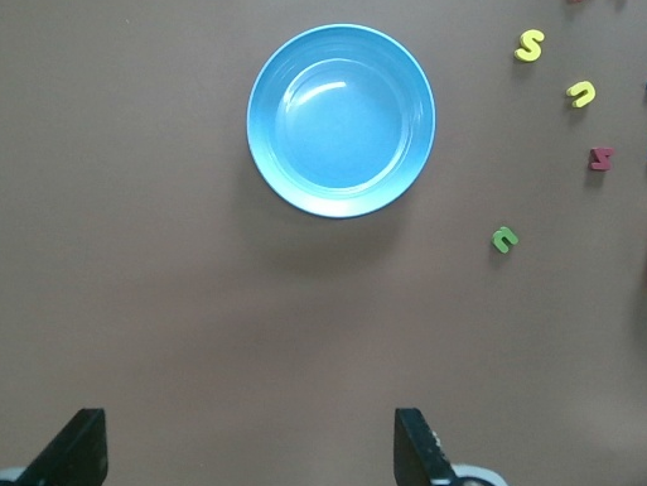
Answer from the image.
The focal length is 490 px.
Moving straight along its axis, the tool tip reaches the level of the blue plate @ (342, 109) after 374 mm.
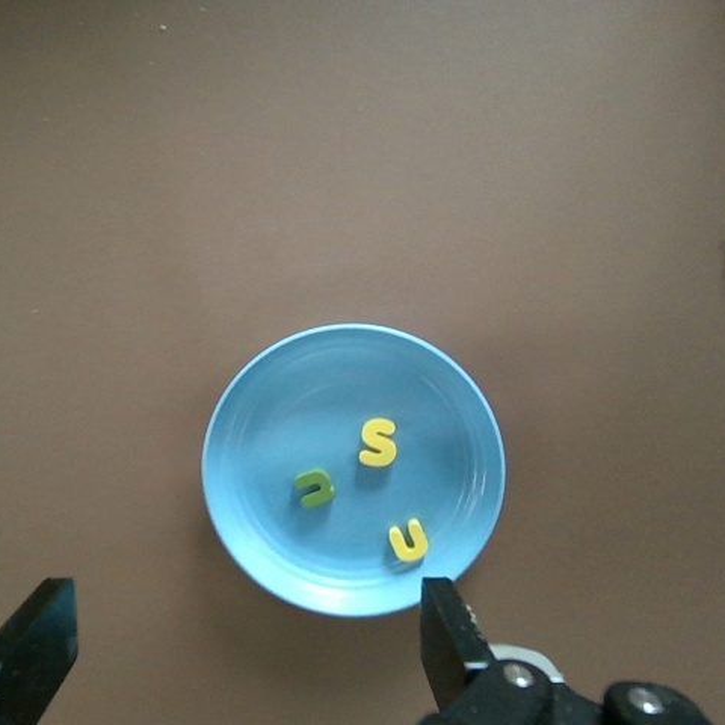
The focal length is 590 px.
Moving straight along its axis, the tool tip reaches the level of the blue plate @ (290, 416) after 235 mm.
